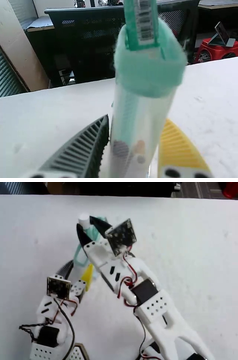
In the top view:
[request] Compared with the spot at (146, 137), is the tube at pixel (142, 22) farther from the camera?
[reply] No
[request] The spot at (142, 158) is less than 22 centimeters from camera, true?
[reply] Yes
[request] For my depth test, please say which of the spot at (212, 97) and the spot at (182, 164) is the farther object.
[reply] The spot at (212, 97)
[request] I need the actual distance from the spot at (212, 97) to the tube at pixel (142, 22), not the on-screen one. Give it in cm.
[reply] Approx. 36.8 centimeters
[request] How far away from the viewer does the spot at (219, 81) sit? Give it in cm.
[reply] Approx. 42.9 centimeters
[request] How much distance lies between the spot at (142, 158) and the spot at (182, 164), point to point? Give it in cm.
[reply] Approx. 2.6 centimeters
